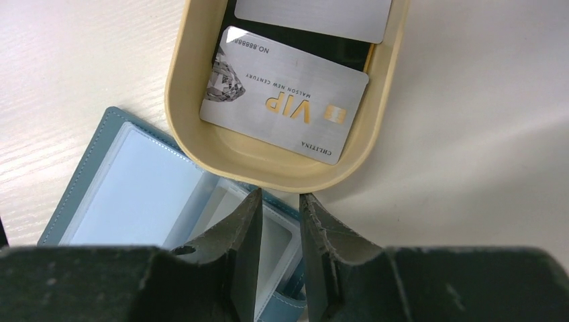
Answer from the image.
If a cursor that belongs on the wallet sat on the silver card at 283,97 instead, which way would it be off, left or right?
Right.
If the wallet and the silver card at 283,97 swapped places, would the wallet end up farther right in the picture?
Yes.
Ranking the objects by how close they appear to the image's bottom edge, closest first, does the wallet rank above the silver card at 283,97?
Yes.
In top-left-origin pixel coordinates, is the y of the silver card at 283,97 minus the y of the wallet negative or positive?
Negative.
